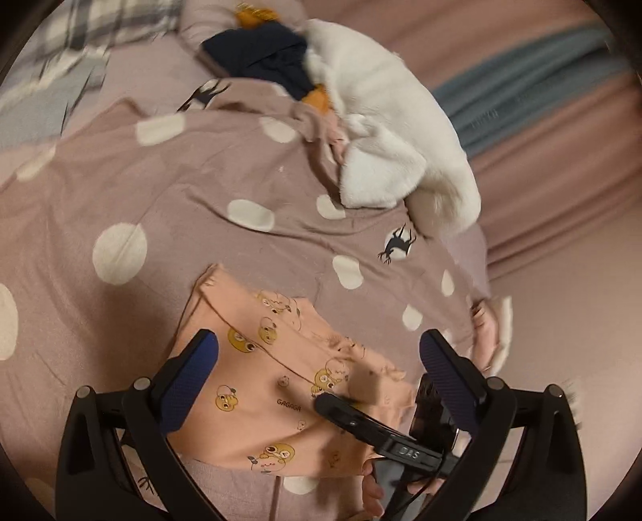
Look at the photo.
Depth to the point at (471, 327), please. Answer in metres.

0.619

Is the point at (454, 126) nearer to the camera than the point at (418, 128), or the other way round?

point at (418, 128)

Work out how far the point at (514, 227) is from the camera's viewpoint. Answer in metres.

1.099

